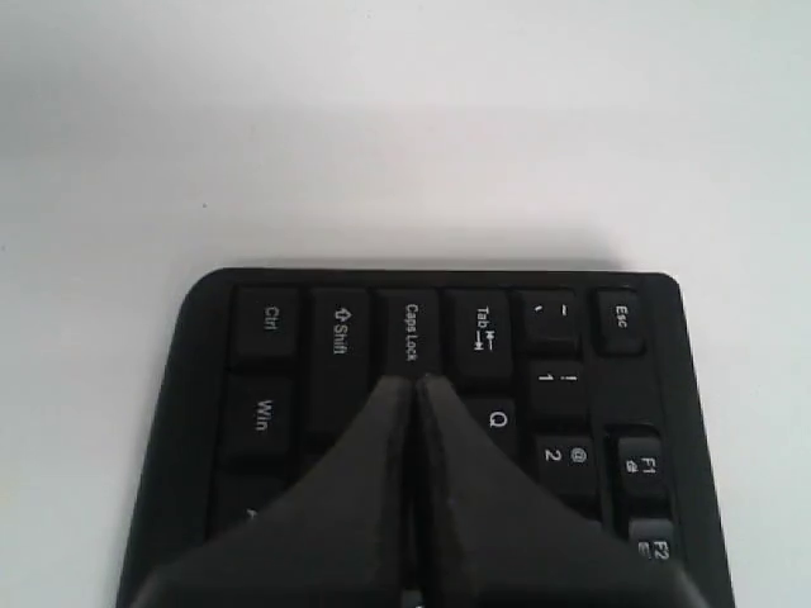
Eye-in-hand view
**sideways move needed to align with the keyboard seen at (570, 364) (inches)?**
Estimate: 1.7 in to the right.

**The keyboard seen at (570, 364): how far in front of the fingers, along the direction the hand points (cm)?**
Close to 4.7 cm.

